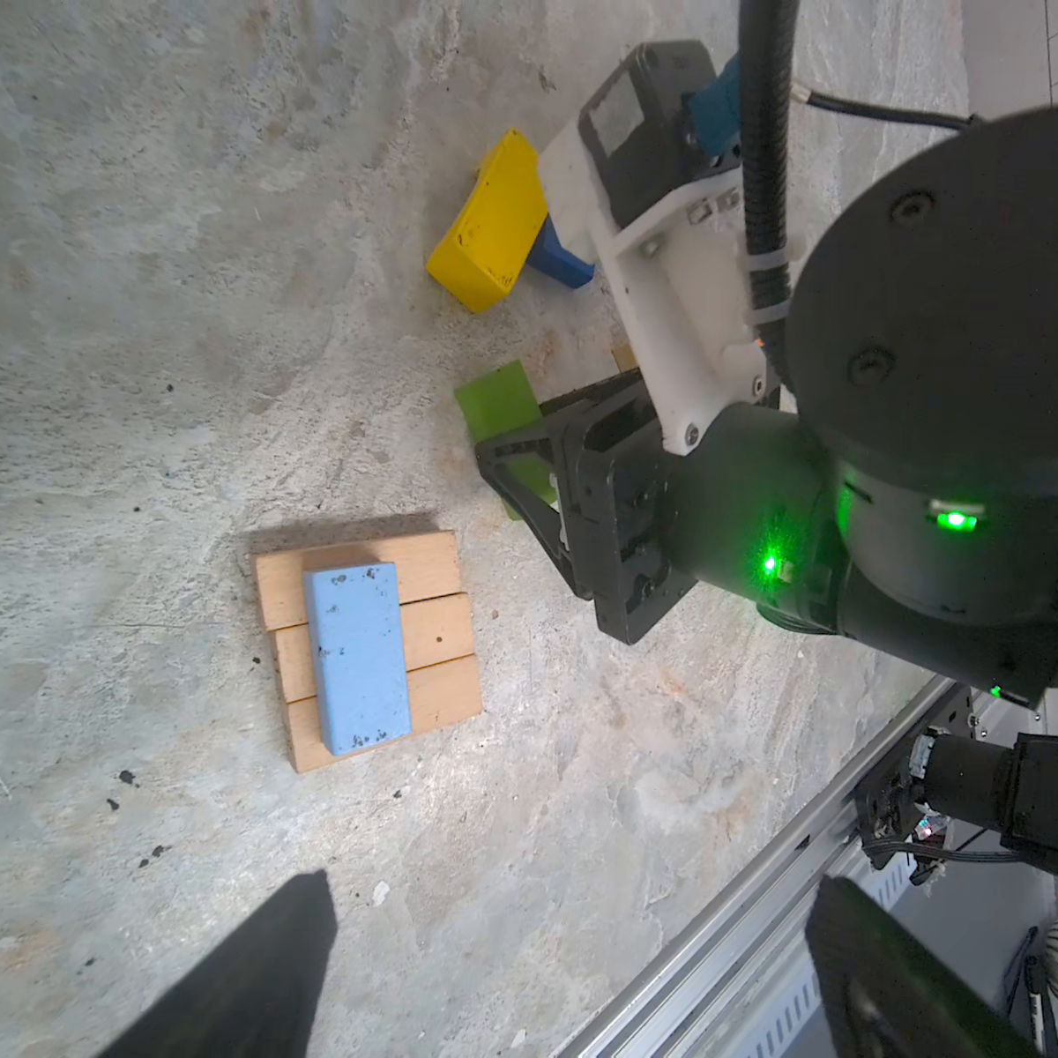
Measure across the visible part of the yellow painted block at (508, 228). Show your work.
Real size ≈ 3.0 cm
Edge pixels: (465, 204), (533, 242)
Size in the image = √((533 − 465)² + (242 − 204)²) = 78 px
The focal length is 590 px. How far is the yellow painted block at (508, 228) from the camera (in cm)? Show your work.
Distance from the camera = focal length × real size ÷ size in the image = 590 × 3.0 ÷ 78 = 22.7 cm
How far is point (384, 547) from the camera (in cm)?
22.9
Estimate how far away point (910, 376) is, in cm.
8.4
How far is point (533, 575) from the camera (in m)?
0.29
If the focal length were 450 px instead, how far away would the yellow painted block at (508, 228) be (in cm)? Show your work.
Distance from the camera = focal length × real size ÷ size in the image = 450 × 3.0 ÷ 78 = 17.3 cm
